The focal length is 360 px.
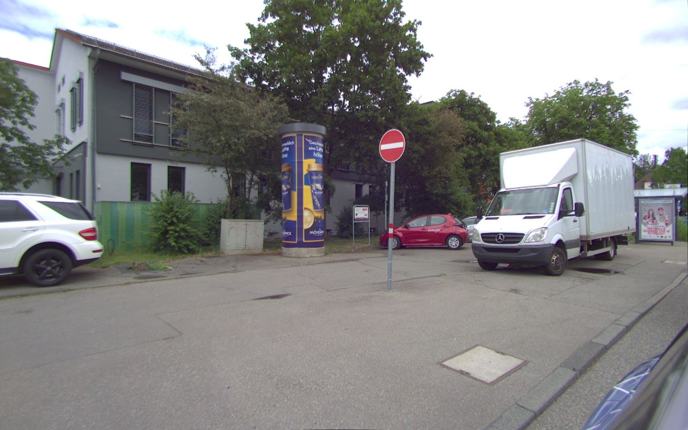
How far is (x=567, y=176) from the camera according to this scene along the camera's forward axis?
9358mm

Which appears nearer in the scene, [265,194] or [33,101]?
[33,101]

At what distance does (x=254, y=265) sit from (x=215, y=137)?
13.5 feet

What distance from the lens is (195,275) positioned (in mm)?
8514

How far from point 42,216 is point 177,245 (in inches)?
181

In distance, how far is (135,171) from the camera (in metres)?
18.1

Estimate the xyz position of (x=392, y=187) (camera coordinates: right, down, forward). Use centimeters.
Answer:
(295, -125, 1971)

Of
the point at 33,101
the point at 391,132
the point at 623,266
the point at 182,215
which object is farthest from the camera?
the point at 182,215

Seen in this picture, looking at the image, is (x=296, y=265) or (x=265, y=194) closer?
(x=296, y=265)

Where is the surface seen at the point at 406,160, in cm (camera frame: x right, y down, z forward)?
(347, -250, 1831)

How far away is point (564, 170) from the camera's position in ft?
30.4

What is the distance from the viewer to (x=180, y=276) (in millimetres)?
8314

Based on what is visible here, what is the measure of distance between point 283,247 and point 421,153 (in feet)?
36.1

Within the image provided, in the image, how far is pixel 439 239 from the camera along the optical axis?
14.9 metres

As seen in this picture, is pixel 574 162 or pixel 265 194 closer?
pixel 574 162

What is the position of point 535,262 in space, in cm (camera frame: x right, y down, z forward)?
(461, 116, 836)

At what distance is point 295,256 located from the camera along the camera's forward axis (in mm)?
11279

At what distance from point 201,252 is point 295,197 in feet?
12.3

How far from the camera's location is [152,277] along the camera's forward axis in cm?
817

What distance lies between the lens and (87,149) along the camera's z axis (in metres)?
14.0

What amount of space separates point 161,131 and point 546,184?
1510 centimetres

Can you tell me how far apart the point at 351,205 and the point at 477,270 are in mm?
12028

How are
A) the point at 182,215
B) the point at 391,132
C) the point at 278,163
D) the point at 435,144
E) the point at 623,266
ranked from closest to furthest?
the point at 391,132 < the point at 623,266 < the point at 182,215 < the point at 278,163 < the point at 435,144
